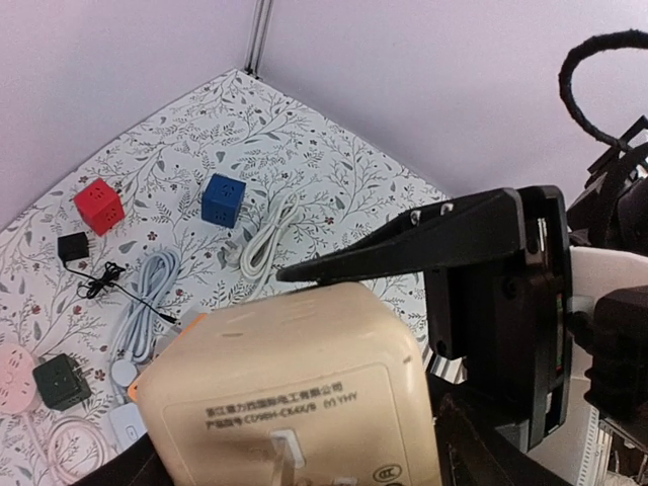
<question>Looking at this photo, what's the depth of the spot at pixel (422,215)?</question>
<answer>122 millimeters</answer>
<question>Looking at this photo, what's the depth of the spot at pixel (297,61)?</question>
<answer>810 millimeters</answer>
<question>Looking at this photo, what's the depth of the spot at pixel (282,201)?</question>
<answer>629 millimeters</answer>
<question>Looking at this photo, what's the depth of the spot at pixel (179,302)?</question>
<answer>476 millimeters</answer>
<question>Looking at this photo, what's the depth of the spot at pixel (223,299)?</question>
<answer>501 millimeters</answer>
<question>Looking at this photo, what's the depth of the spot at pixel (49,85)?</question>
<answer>381 millimeters</answer>
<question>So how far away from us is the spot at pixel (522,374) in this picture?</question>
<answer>103 millimeters</answer>
